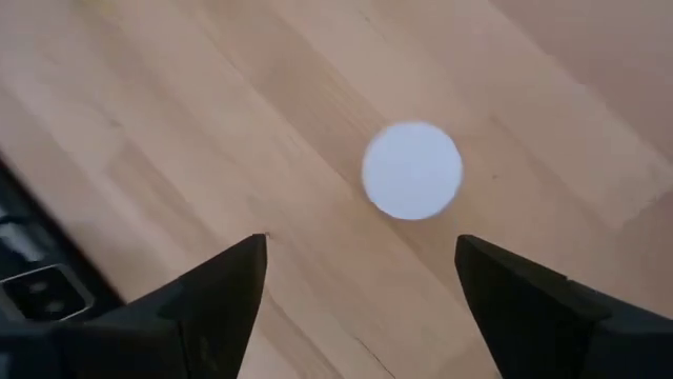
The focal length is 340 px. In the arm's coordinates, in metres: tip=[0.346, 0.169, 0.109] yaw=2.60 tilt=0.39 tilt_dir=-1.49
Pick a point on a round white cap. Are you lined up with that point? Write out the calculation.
Round white cap: pixel (412, 171)
Spot straight below the gripper: (394, 212)
Error right in the image ≈ 0.012 m
Error up in the image ≈ 0.026 m
Image right, in the arm's axes = (cos(yaw), sin(yaw)) = (cos(2.60), sin(2.60)) = (-0.857, 0.516)
Image up, in the arm's axes = (-sin(yaw), cos(yaw)) = (-0.516, -0.857)
Move = error right × image right + error up × image up = 0.012 × (-0.857, 0.516) + 0.026 × (-0.516, -0.857) = (-0.024, -0.016) m
Goal = tip + move = (0.346, 0.169) + (-0.024, -0.016) = (0.322, 0.153) m
Distance to move = √((-0.024)² + (-0.016)²) = 0.029 m
Lined up (within 0.02 m)? 0.029 ≥ 0.02, so no
